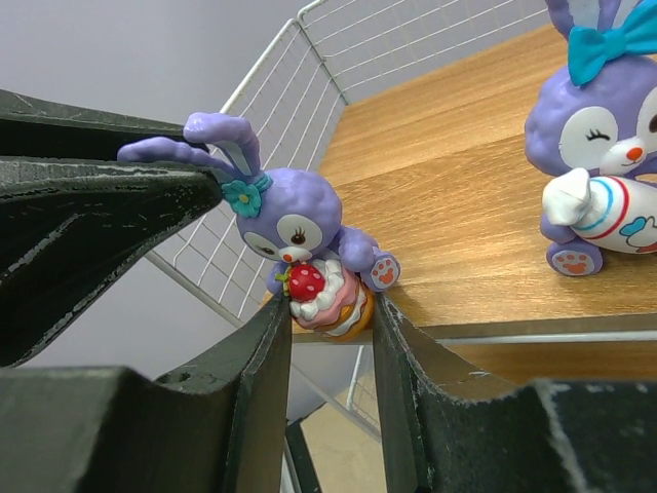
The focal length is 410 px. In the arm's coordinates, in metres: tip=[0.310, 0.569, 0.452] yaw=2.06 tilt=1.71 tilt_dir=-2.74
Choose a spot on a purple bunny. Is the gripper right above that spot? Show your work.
Purple bunny: pixel (288, 210)
Spot straight below the gripper: (332, 301)
Offset right in the picture ≈ 0.010 m (measured parallel to the ground, though from here the point appears left of the landing spot)
Offset up in the picture ≈ -0.002 m
Picture right, in the arm's axes = (cos(yaw), sin(yaw)) = (cos(2.06), sin(2.06)) = (-0.470, 0.883)
Picture up, in the arm's axes = (-sin(yaw), cos(yaw)) = (-0.883, -0.470)
Move = offset right * picture right + offset up * picture up = 0.010 * (-0.470, 0.883) + (-0.002) * (-0.883, -0.470) = (-0.003, 0.010) m
Target = tip + move = (0.310, 0.569) + (-0.003, 0.010) = (0.307, 0.579) m
Distance to move = sqrt((-0.003)^2 + 0.010^2) = 0.010 m
Lined up (within 0.02 m)? 0.010 < 0.02, so yes
